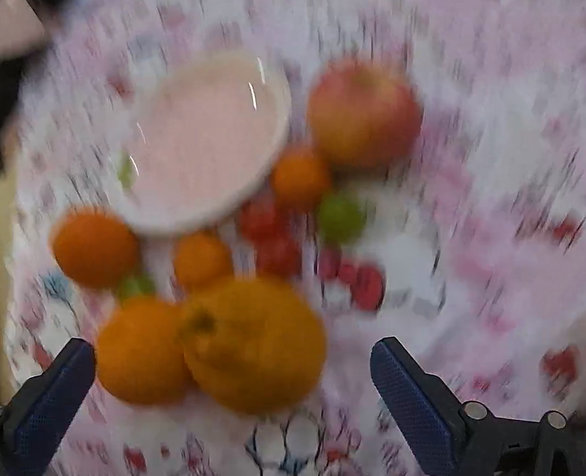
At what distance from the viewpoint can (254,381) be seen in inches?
6.00

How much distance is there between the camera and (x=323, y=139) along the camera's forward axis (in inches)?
8.50

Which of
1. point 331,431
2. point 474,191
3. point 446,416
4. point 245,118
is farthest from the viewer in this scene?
point 245,118

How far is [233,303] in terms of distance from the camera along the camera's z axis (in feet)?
0.516

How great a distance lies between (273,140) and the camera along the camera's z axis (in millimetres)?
257

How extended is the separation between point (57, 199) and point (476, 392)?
18.47 inches

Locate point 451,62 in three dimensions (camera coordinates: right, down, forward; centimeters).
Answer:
(14.4, -15.0, 23.9)

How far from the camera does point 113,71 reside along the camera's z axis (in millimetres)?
390

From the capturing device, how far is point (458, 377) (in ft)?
0.570

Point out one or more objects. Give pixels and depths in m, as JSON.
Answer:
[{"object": "largest orange", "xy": [258, 344], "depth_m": 0.152}]

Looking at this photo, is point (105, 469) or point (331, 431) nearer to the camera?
point (331, 431)

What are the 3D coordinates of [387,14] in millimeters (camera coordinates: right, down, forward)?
(106, -221, 273)

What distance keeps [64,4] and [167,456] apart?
36.36 inches

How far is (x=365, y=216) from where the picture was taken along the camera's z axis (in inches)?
9.27

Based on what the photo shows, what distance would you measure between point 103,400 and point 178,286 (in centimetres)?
13.1

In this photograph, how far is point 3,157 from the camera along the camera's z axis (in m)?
0.439

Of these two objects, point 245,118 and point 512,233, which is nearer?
point 512,233

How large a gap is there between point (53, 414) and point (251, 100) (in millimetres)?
296
